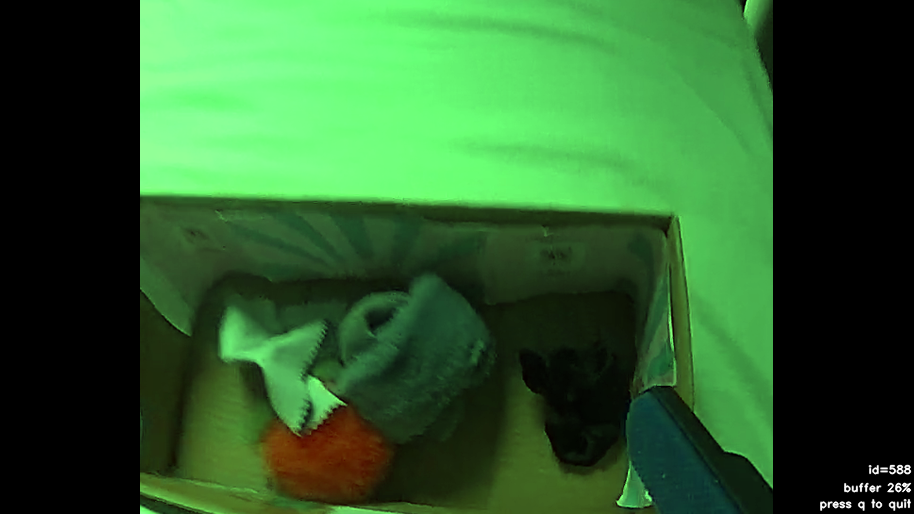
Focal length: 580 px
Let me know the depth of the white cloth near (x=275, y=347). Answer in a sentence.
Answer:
Looking through the camera, the white cloth near (x=275, y=347) is about 30.7 cm away.
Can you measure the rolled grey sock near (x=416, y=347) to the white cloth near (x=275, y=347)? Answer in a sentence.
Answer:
Measured point to point, the rolled grey sock near (x=416, y=347) and the white cloth near (x=275, y=347) are 8.4 cm apart.
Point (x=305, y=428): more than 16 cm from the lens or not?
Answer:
Yes
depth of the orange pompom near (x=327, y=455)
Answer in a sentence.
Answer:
The orange pompom near (x=327, y=455) has a depth from the camera of 28.1 cm.
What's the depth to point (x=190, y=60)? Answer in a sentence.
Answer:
The range from the camera to point (x=190, y=60) is 47.7 cm.
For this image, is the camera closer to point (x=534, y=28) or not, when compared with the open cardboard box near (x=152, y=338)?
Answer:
No
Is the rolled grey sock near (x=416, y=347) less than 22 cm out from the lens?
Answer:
No
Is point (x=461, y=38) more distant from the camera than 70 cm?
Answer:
No
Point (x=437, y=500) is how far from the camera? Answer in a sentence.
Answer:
As far as I can tell, point (x=437, y=500) is 30.9 cm from the camera.
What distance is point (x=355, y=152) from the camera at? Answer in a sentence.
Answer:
The camera depth at point (x=355, y=152) is 41.7 cm.
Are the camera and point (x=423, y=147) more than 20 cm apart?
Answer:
Yes
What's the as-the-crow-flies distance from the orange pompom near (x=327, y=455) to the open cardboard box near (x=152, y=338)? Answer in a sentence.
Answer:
The orange pompom near (x=327, y=455) and the open cardboard box near (x=152, y=338) sit about 13.7 cm from each other.
